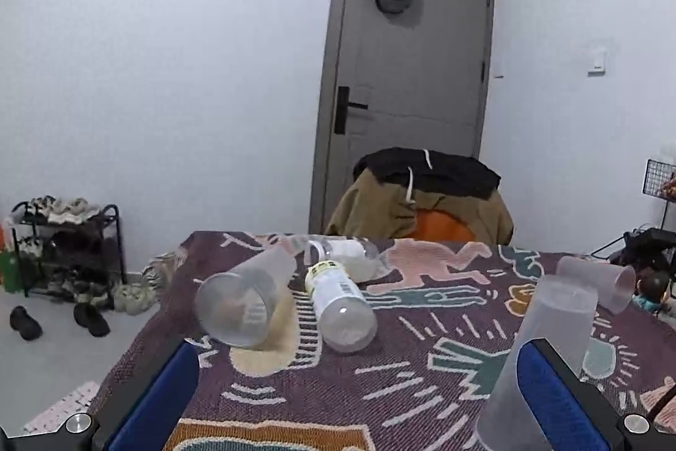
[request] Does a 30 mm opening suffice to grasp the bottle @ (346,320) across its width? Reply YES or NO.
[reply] NO
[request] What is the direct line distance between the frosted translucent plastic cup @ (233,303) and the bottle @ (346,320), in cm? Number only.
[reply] 12.3
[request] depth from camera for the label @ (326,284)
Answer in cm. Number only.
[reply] 45.0
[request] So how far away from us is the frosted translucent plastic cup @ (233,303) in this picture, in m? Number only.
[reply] 0.386
